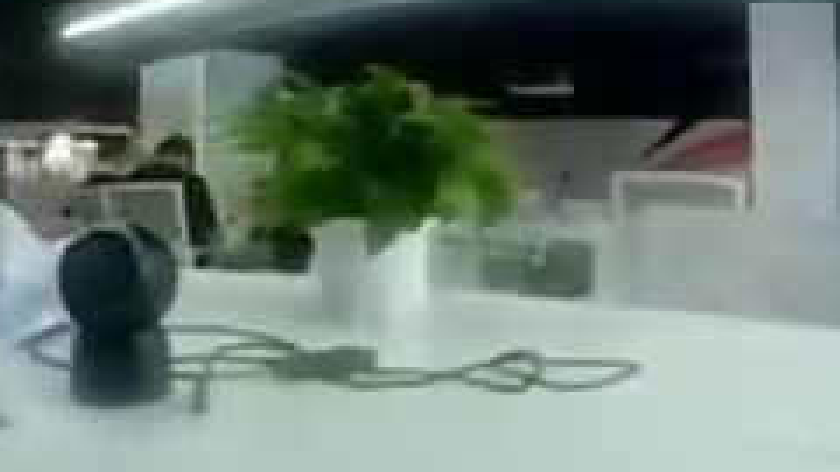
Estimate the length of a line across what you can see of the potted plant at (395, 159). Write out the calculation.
True size ≈ 24.9 cm
Edge pixels: (300, 229), (470, 105)
Size in pixels = √((470 − 300)² + (229 − 105)²) = 210 px
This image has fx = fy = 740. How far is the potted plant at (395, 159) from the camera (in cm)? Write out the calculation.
Distance = focal length × true size / size in pixels = 740 × 24.9 / 210 = 87.7 cm
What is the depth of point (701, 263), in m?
1.308
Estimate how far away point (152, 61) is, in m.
4.975
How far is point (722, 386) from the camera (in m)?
0.585
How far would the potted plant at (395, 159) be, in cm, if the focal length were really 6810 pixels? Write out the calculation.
Distance = focal length × true size / size in pixels = 6810 × 24.9 / 210 = 807.5 cm
